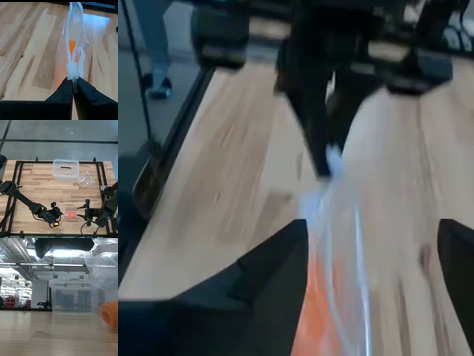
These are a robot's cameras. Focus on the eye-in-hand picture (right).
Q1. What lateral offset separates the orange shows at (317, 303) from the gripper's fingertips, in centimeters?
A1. 3.7 centimeters to the left.

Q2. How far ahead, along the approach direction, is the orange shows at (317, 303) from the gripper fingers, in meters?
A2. About 0.147 meters.

